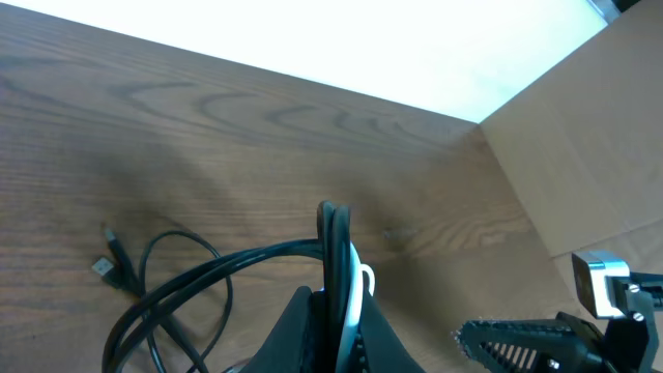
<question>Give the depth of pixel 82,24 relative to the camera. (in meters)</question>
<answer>~0.411 meters</answer>
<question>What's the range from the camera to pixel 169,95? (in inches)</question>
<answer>~17.0 inches</answer>
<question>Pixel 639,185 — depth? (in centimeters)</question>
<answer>~69.2 centimeters</answer>
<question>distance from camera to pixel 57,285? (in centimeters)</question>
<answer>~27.8 centimeters</answer>
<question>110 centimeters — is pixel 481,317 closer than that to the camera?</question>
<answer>yes</answer>
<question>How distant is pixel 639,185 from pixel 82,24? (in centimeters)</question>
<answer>~100.7 centimeters</answer>
